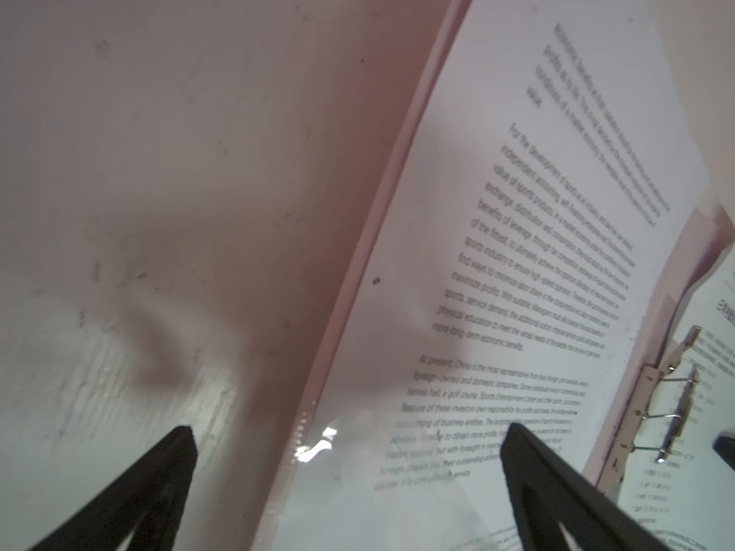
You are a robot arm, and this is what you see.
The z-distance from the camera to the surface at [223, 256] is 107 mm.
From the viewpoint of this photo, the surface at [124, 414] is 102 mm away.
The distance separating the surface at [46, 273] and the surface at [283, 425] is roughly 96 mm.
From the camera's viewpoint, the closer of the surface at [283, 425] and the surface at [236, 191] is the surface at [236, 191].
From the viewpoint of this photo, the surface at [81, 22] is 79 mm away.
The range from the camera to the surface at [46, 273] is 86 mm.
